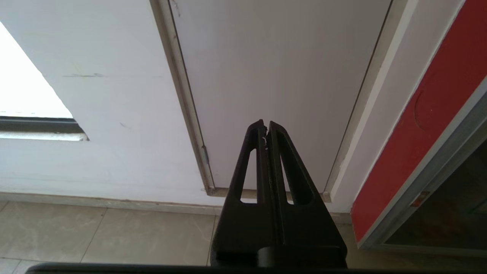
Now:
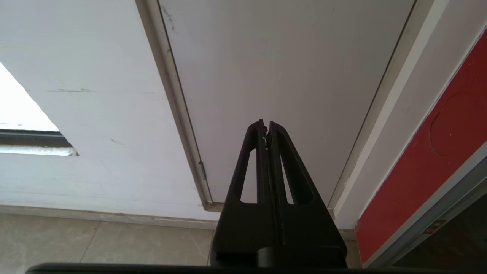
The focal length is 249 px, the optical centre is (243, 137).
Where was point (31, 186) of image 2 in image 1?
[43, 172]
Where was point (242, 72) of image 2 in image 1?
[242, 57]
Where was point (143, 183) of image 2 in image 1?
[149, 168]
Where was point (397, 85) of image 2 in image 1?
[384, 66]
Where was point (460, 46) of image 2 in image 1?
[438, 29]
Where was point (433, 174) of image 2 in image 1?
[417, 148]
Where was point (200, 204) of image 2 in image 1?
[203, 189]
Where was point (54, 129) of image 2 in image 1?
[67, 116]
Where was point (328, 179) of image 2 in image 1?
[324, 161]
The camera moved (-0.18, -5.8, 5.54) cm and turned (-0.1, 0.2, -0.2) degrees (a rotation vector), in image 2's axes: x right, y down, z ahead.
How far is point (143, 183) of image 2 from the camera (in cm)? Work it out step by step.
Same point in image 1: (149, 168)
Lens distortion: small
With the camera's turn undone = (149, 168) rotated by (0.1, -0.2, 0.2) degrees = (148, 167)
Parallax in y = 167 - 183 = -16 px
Pixels from centre = 167 - 137 = 30 px
Depth = (focal length * move down - pixels from centre * move ahead) / parallax = (249 * (-5.8) - 30 * 5.54) / (-16) = (-1444.2 - 166.2) / (-16) = -1610.4 / (-16) = 100.7 cm
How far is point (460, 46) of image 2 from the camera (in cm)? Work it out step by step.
Same point in image 1: (438, 29)
Lens distortion: small
With the camera's turn undone = (438, 29) rotated by (0.1, -0.2, 0.2) degrees = (437, 29)
Parallax in x = 437 - 460 = -23 px
Pixels from centre = 437 - 243 = 194 px
Depth = (focal length * move right - pixels from centre * move ahead) / parallax = (249 * (-0.18) - 194 * 5.54) / (-23) = (-44.82 - 1074.76) / (-23) = -1119.58 / (-23) = 48.7 cm
